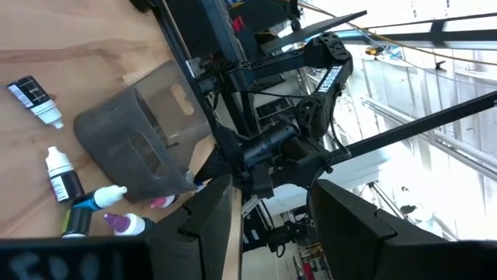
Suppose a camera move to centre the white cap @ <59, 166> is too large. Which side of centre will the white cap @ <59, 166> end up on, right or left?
Right
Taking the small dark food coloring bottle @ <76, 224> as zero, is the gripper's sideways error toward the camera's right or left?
Right
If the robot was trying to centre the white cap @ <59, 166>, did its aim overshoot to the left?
No
